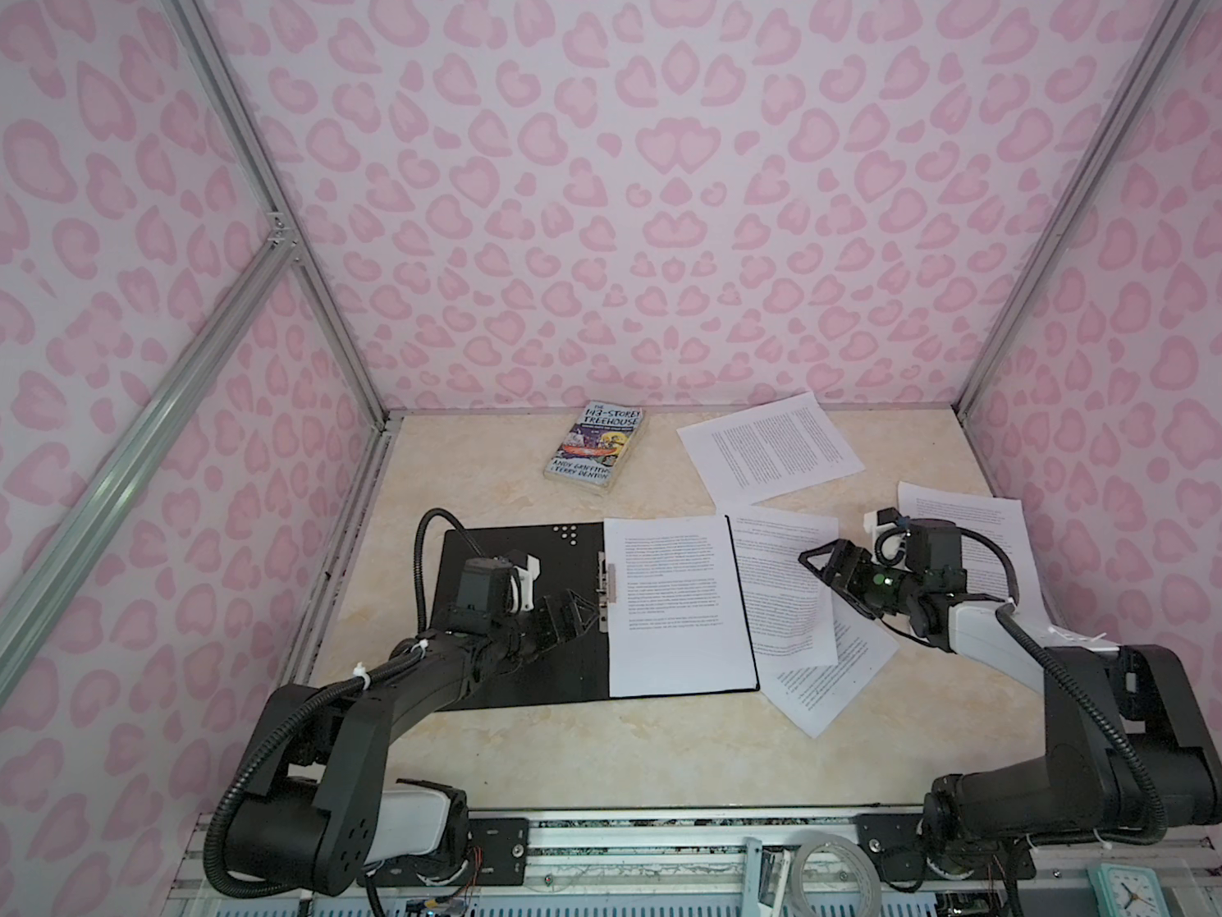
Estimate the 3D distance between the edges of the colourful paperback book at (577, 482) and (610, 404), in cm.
18.6
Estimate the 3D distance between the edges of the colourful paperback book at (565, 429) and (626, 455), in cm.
13.9
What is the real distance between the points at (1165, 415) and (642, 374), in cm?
80.6
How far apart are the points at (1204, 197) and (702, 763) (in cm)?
94.4
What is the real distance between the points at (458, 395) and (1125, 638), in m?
1.189
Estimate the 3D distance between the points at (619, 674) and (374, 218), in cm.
79.2
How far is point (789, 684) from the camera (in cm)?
87.9
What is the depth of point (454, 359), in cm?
117.6
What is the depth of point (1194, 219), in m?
0.765
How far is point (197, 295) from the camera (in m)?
0.787
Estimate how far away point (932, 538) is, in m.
0.731
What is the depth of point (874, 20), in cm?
77.9
